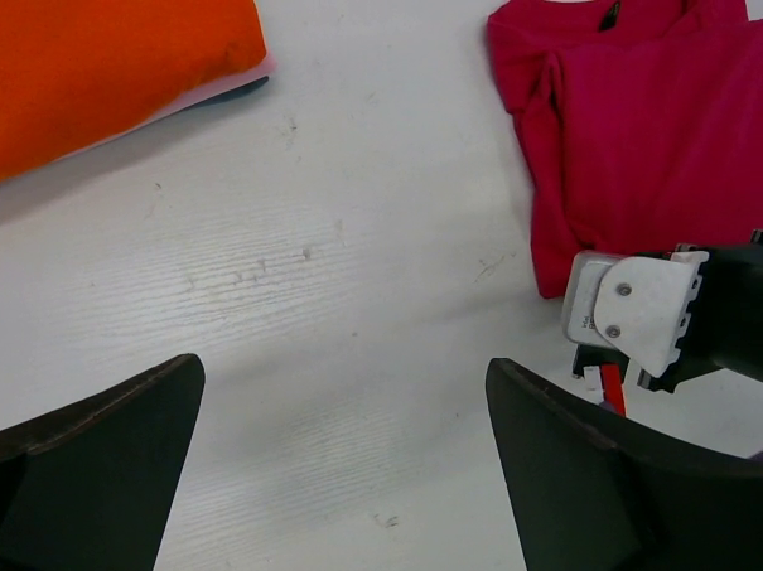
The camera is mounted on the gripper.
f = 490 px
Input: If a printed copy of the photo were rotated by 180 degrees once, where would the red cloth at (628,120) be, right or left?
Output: left
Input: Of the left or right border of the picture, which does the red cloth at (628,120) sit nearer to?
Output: right
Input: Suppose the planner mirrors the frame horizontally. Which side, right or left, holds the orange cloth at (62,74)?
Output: right
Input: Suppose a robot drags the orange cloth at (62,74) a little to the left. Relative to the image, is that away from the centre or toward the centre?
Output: away from the centre
